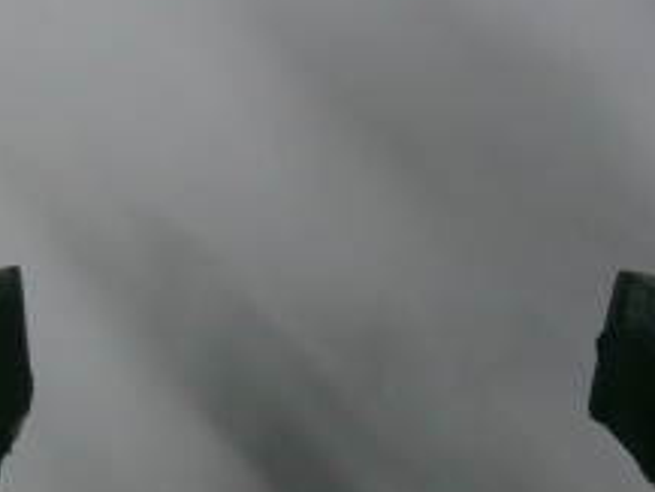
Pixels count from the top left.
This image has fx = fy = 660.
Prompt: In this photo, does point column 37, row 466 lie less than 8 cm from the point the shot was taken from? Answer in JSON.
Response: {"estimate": false}

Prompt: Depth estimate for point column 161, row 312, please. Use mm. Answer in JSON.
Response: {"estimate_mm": 140}

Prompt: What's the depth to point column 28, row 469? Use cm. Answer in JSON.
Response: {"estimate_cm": 13.7}

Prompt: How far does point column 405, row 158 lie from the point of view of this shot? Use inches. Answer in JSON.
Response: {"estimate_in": 5.7}

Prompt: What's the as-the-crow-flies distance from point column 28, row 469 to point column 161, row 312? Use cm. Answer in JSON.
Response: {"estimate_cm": 4.6}

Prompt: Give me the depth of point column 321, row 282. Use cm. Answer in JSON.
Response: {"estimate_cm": 14.3}

